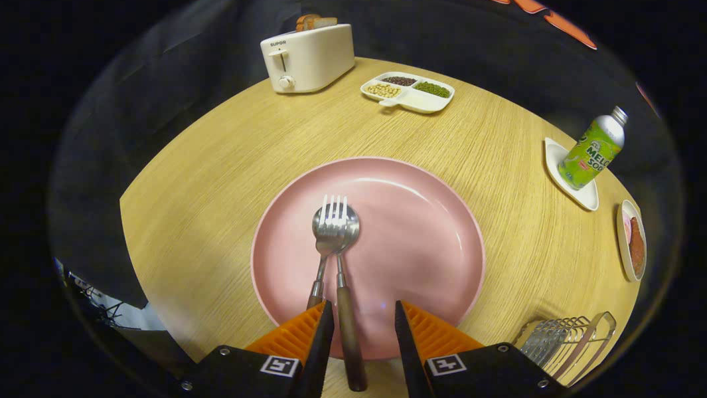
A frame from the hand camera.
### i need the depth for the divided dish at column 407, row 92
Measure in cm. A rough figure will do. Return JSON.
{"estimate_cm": 33}

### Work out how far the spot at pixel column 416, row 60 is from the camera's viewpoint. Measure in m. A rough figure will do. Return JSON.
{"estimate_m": 0.52}

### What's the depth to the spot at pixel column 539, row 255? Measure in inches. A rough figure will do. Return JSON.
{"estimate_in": 7}

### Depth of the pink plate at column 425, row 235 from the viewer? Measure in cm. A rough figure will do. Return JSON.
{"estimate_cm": 19}

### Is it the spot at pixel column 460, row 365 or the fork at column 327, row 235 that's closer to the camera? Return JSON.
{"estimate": "spot at pixel column 460, row 365"}

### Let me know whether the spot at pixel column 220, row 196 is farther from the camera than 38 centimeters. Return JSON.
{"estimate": false}

